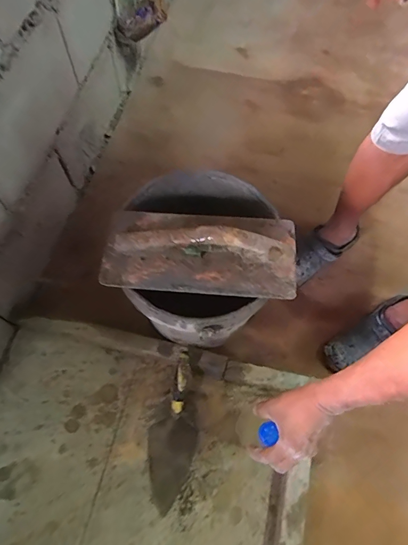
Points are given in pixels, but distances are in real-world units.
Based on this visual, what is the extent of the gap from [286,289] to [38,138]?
65.2cm

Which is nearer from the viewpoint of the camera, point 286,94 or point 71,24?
point 71,24

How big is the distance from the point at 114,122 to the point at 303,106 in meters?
0.643

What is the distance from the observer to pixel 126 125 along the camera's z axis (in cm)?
118.7

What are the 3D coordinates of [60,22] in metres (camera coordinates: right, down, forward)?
(-0.323, -0.564, 0.824)

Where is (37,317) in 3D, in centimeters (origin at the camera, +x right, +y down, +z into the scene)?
(-40.6, 10.8, 88.9)

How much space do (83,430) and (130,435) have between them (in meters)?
0.106

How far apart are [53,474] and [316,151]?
3.573ft

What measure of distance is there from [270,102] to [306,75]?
8.33 inches

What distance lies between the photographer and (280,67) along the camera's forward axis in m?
1.380

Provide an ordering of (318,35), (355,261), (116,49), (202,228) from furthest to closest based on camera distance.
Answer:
(318,35), (116,49), (355,261), (202,228)

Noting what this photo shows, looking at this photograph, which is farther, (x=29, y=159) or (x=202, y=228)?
(x=29, y=159)

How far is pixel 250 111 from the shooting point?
123.6 centimetres

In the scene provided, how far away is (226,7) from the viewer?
149.6cm

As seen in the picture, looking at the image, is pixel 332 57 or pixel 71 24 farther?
pixel 332 57

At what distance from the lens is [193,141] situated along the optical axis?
1178 mm

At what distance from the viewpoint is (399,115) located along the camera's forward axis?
62.3 cm

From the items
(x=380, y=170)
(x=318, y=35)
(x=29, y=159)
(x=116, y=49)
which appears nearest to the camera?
(x=380, y=170)

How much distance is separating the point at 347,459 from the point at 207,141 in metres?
0.964

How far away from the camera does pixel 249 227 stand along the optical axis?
2.060 ft

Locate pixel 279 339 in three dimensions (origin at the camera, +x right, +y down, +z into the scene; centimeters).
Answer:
(18.8, 16.7, 90.4)

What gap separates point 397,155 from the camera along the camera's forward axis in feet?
2.271

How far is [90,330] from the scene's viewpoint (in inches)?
32.83
